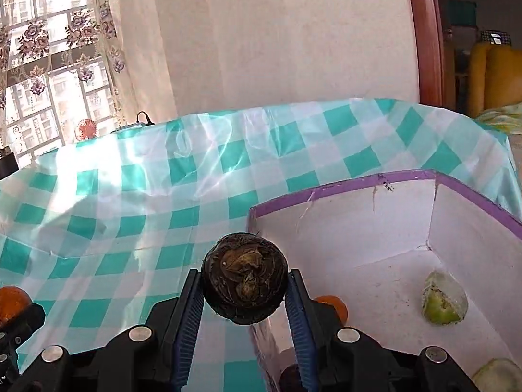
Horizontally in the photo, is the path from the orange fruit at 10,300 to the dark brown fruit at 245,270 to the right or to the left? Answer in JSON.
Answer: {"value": "right"}
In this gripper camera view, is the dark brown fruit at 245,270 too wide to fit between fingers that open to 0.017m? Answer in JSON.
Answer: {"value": true}
